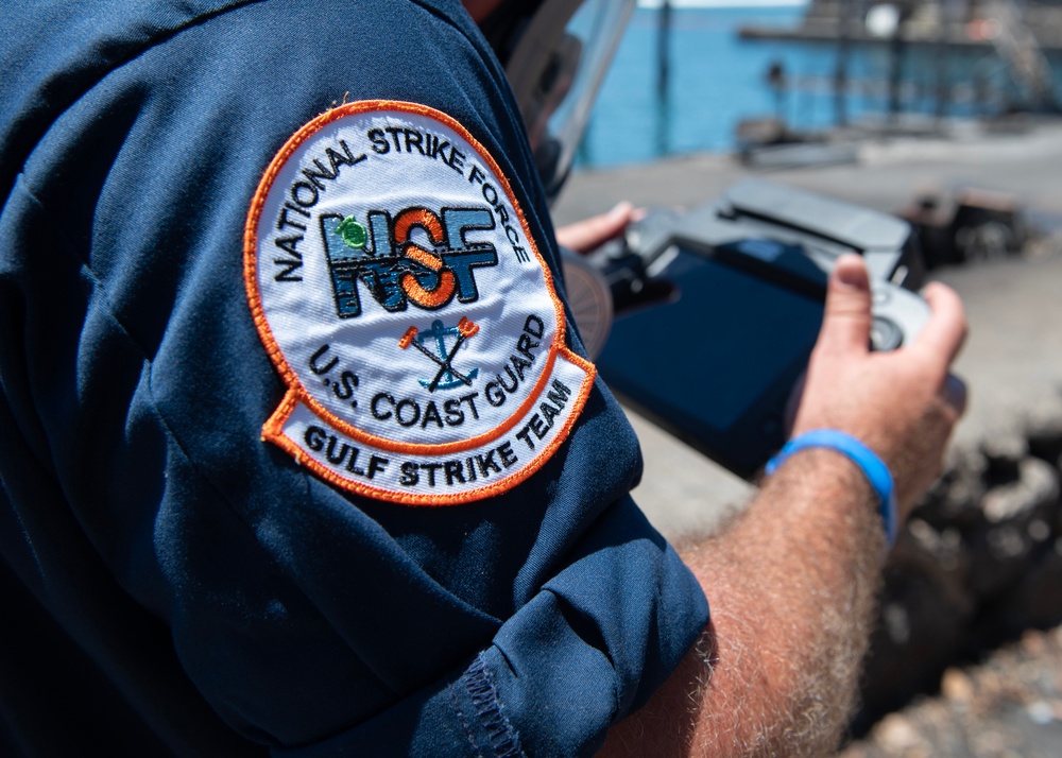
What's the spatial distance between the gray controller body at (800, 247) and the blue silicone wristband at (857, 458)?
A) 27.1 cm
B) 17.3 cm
B
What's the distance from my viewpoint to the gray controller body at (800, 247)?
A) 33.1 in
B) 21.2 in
A
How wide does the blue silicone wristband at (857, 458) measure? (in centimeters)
1.2 cm
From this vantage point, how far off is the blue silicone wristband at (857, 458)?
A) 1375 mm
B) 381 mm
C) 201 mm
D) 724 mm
D
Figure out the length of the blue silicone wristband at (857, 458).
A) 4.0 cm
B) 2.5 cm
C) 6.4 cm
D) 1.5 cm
C
